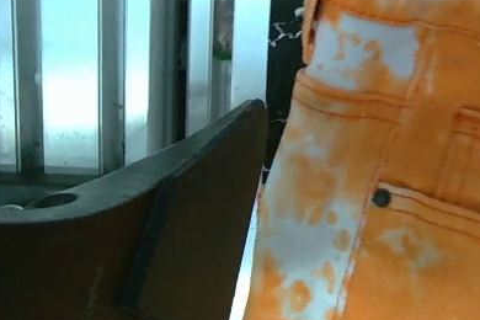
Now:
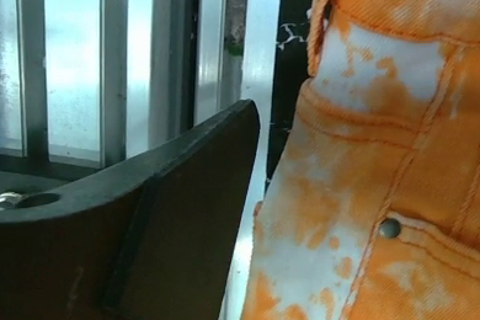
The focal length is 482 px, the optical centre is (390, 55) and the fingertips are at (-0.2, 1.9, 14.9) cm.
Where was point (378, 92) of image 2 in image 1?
[366, 72]
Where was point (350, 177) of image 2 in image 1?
[344, 153]
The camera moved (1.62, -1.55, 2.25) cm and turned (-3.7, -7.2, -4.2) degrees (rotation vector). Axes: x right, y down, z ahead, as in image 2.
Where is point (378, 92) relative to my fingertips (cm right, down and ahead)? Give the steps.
In image 1: (366, 72)
Lens distortion: small
With the camera's turn undone = (366, 72) rotated by (3.7, 7.2, 4.2) degrees = (427, 41)
Parallax in y = 41 - 92 = -51 px
Pixels from centre = 41 - 55 = -14 px
Depth = (focal length * move down - pixels from centre * move ahead) / parallax = (482 * (-1.55) - (-14) * 2.25) / (-51) = (-747.1 - (-31.5)) / (-51) = -715.6 / (-51) = 14.0 cm
Right of the camera = (x - centre x) * depth / focal length = (378 - 390) * 14.0 / 482 = -0.3 cm
Down from the camera = (y - centre y) * depth / focal length = (92 - 55) * 14.0 / 482 = 1.1 cm
Offset = (right, down, depth) - fingertips = (-0.3, 1.1, 14.0) - (-0.2, 1.9, 14.9) = (-0.1, -0.8, -0.9) cm
Between the fingers? maybe
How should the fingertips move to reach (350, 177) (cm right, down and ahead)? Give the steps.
In image 1: (344, 153)
Lens distortion: small
With the camera's turn undone = (344, 153) rotated by (3.7, 7.2, 4.2) degrees = (399, 119)
Parallax in y = 119 - 177 = -58 px
Pixels from centre = 119 - 55 = 64 px
Depth = (focal length * move down - pixels from centre * move ahead) / parallax = (482 * (-1.55) - 64 * 2.25) / (-58) = (-747.1 - 144) / (-58) = -891.1 / (-58) = 15.4 cm
Right of the camera = (x - centre x) * depth / focal length = (350 - 390) * 15.4 / 482 = -1.3 cm
Down from the camera = (y - centre y) * depth / focal length = (177 - 55) * 15.4 / 482 = 3.9 cm
Offset = (right, down, depth) - fingertips = (-1.3, 3.9, 15.4) - (-0.2, 1.9, 14.9) = (-1.1, 2.0, 0.5) cm
Between the fingers? maybe
